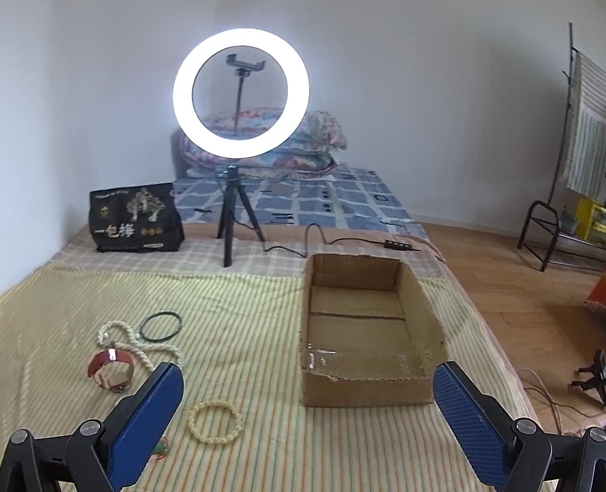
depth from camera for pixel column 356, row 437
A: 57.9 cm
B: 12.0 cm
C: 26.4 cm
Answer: C
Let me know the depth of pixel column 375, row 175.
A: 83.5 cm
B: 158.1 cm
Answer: B
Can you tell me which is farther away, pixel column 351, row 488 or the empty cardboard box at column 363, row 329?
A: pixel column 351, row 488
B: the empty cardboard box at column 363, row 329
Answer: B
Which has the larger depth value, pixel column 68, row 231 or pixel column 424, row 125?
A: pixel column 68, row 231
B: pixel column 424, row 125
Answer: B
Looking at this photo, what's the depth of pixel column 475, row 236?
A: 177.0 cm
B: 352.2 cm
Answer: A
